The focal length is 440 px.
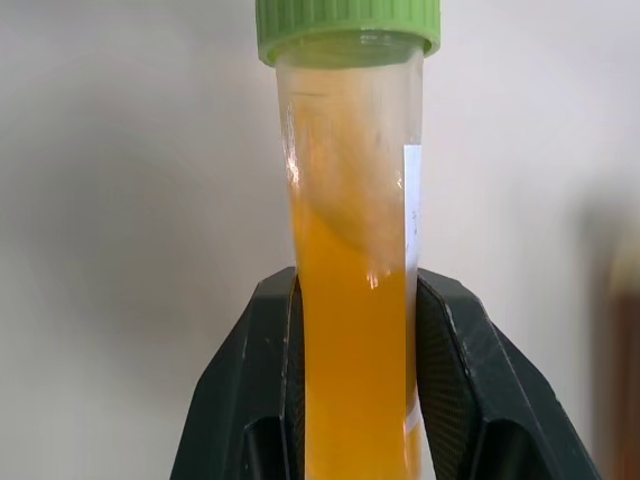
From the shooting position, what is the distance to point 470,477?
0.062m

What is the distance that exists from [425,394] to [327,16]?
0.066 metres

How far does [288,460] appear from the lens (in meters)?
0.061

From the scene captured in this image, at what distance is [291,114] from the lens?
0.079 meters

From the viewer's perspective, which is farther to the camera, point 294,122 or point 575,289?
point 575,289

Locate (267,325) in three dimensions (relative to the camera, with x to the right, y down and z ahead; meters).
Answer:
(-0.008, 0.014, 0.071)

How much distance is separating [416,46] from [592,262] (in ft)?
0.440

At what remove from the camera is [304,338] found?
8.4 centimetres

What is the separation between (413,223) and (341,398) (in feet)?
0.116

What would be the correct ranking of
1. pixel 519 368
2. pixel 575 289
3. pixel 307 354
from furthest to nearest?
1. pixel 575 289
2. pixel 307 354
3. pixel 519 368

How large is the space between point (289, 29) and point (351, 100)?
15mm

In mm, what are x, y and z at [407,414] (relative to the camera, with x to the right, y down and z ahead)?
(17, 34, 86)

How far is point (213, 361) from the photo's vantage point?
0.220 feet

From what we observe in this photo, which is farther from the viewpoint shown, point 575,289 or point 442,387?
point 575,289

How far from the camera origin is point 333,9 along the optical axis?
67 mm

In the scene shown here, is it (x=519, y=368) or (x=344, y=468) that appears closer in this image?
(x=519, y=368)

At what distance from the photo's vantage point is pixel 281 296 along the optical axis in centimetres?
7.9

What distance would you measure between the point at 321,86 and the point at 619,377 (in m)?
0.162

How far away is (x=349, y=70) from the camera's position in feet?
0.237

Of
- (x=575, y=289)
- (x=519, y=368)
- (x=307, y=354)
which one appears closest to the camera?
(x=519, y=368)

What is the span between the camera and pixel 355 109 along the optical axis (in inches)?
2.91

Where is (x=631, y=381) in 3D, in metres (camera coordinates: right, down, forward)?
(0.116, 0.053, 0.163)

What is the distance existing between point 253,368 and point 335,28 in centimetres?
5.3
